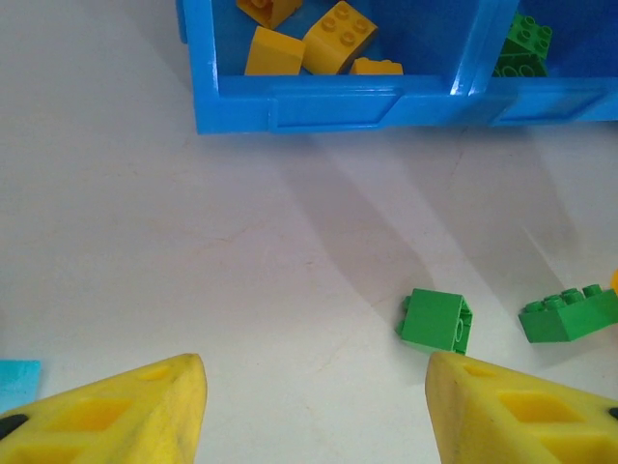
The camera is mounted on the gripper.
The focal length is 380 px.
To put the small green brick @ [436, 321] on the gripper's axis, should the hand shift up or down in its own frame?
Down.
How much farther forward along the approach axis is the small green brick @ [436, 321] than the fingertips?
97 mm forward.
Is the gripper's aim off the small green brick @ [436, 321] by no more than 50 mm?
no
